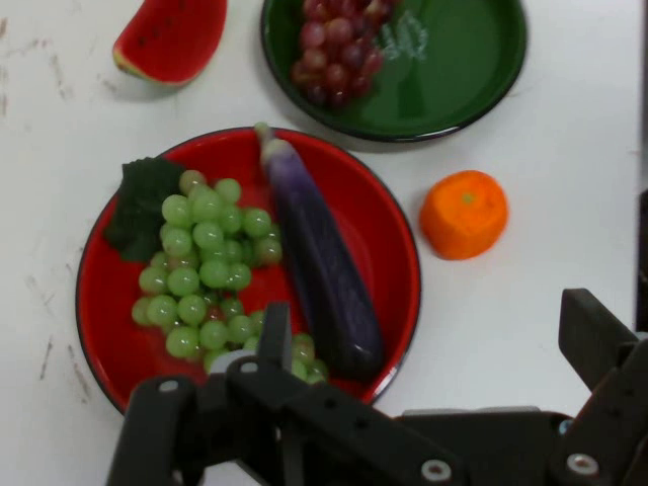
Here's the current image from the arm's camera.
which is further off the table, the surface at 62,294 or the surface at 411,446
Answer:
surface at 411,446
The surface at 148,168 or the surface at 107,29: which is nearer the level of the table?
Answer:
surface at 107,29
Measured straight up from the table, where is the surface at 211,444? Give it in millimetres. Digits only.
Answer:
313
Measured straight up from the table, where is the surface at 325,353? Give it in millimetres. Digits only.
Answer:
24
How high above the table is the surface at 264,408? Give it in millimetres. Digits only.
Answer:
323
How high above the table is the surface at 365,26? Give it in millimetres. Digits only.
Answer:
42
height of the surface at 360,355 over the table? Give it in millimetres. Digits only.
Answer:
43
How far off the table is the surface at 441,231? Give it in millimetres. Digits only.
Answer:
34
